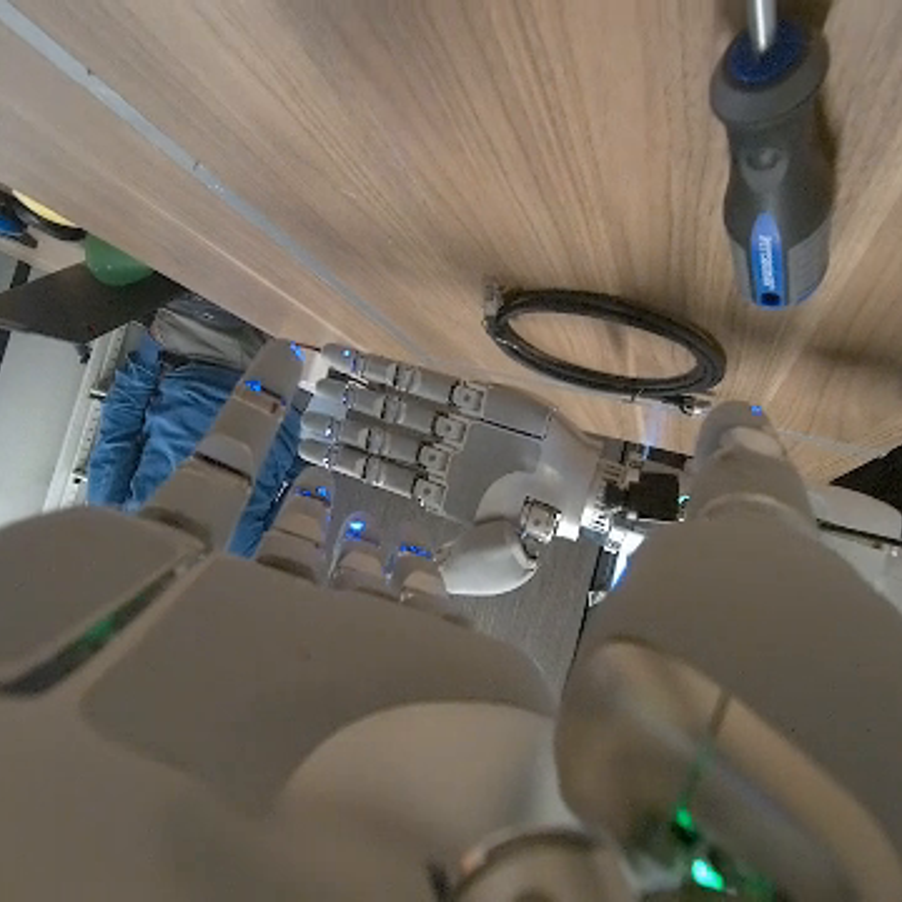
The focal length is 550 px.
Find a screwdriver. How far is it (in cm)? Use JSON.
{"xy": [772, 71], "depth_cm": 13.9}
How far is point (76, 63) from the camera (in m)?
0.257
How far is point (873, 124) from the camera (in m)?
0.170
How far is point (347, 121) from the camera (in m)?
0.243
